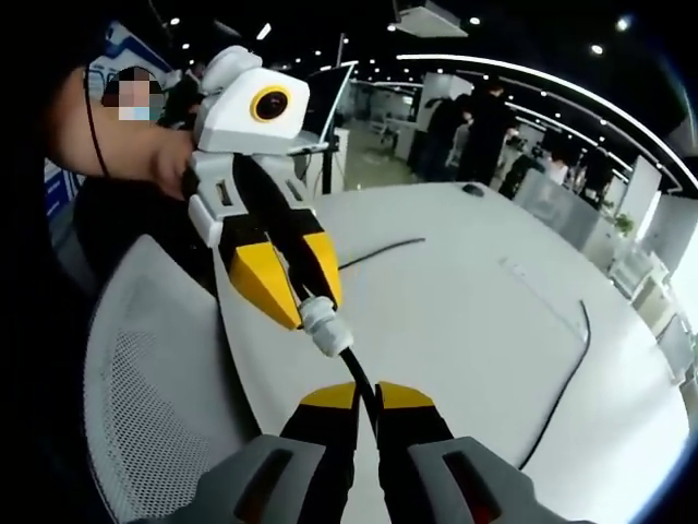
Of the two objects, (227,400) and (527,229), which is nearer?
(227,400)

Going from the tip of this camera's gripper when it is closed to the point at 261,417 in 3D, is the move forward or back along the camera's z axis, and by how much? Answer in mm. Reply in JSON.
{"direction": "forward", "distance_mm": 81}

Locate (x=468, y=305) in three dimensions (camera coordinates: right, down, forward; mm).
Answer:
(195, 59, 373)

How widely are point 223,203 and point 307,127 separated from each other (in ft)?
2.04

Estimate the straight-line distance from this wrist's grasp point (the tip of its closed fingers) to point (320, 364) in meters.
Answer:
0.16

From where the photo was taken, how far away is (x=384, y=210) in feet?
1.99

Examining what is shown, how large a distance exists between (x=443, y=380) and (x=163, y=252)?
414mm

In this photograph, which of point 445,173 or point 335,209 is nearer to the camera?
point 335,209

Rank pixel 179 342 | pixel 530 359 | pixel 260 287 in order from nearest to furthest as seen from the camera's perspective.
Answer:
pixel 260 287 → pixel 179 342 → pixel 530 359

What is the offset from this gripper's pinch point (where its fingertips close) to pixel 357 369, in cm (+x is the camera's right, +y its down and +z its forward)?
(-0.5, -1.2, -1.5)

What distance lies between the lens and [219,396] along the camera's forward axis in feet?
0.69

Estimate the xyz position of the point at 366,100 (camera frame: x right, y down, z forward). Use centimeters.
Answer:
(19.3, -374.0, 406.9)

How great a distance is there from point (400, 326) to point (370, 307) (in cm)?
5.6

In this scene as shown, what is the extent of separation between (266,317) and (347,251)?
20.5 cm

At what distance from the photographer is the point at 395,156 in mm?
3695

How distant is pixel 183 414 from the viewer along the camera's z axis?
150 mm

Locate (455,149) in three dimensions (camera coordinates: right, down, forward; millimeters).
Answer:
(1220, -1538, 2428)

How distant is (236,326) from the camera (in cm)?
29.2

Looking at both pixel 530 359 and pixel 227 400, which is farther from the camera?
pixel 530 359

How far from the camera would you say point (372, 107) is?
13.567ft

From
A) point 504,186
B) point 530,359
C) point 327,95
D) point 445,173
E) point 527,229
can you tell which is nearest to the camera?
point 530,359

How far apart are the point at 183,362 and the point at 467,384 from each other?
359mm

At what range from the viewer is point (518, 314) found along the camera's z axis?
364mm

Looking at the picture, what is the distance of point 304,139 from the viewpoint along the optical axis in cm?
55.6

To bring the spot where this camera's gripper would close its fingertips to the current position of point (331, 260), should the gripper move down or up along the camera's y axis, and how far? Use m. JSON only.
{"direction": "up", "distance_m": 0.068}

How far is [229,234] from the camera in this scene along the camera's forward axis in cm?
10.3

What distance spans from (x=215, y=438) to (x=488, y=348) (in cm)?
38.8
